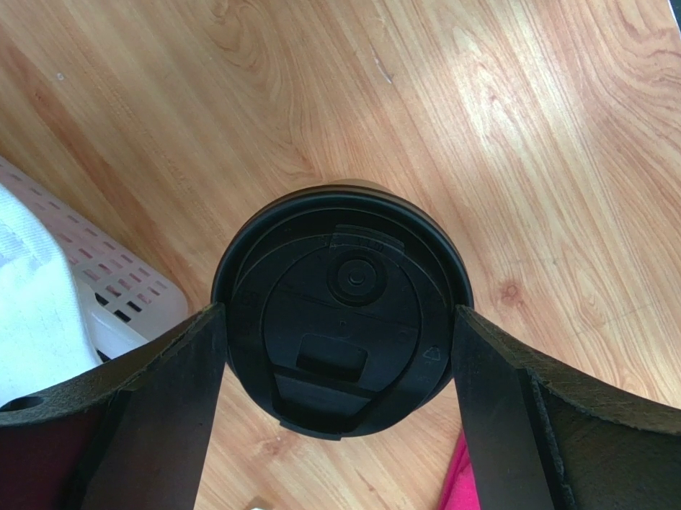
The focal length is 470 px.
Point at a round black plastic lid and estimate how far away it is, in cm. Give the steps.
Pixel: (341, 287)
Edges: (235, 374), (450, 241)
Span in the image = √((450 − 235)² + (374 − 241)²) = 253 px
True span ≈ 8.2 cm
Distance from the camera = focal length × true span / span in the image = 470 × 8.2 / 253 = 15.2 cm
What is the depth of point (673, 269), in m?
0.240
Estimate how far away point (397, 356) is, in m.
0.149
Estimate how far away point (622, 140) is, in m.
0.219
